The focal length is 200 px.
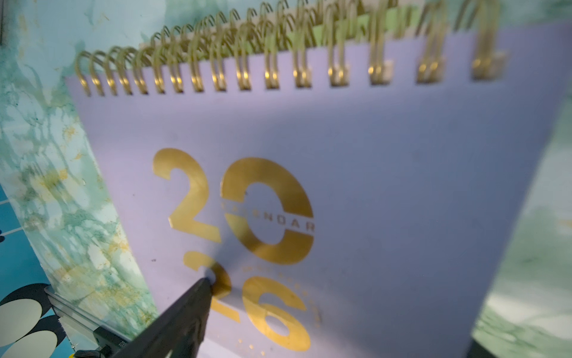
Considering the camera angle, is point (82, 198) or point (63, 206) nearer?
point (82, 198)

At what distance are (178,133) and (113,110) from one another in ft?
0.095

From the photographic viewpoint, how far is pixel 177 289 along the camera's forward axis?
12.9 centimetres

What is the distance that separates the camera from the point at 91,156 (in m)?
0.203

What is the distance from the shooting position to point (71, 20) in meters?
0.158

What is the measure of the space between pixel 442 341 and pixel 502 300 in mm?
62

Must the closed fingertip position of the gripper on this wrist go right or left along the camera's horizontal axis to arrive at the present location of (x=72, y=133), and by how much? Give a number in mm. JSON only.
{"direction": "left", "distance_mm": 232}

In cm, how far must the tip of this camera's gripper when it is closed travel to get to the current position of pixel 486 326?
9.6

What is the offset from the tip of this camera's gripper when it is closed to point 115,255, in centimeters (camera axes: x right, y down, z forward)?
(-22.2, 4.0, 14.8)

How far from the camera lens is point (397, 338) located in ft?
0.268

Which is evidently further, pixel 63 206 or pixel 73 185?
pixel 63 206

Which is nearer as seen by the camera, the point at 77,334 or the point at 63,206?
the point at 63,206

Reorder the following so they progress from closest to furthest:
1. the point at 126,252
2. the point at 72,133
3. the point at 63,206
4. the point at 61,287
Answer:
the point at 72,133
the point at 126,252
the point at 63,206
the point at 61,287

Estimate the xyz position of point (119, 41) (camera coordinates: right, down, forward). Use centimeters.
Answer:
(-12.8, -9.0, 14.3)

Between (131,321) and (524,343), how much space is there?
1.344 feet

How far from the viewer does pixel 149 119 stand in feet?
0.236

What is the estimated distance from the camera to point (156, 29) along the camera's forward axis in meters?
0.128

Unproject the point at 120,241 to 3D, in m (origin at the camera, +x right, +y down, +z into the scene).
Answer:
(-0.202, 0.071, 0.228)

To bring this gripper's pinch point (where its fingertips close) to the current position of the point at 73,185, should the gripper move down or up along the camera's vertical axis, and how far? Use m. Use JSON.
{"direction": "up", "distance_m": 0.040}

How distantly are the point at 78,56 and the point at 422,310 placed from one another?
28.2cm

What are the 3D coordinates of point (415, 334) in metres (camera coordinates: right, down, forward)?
(0.047, 0.059, 0.080)

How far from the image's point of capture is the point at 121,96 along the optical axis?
0.072 metres

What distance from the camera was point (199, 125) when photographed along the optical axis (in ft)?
0.223

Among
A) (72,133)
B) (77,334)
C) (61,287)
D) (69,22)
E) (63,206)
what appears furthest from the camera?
(77,334)

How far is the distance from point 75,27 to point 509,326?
334 mm

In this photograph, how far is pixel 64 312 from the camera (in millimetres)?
405

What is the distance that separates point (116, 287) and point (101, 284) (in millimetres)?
43
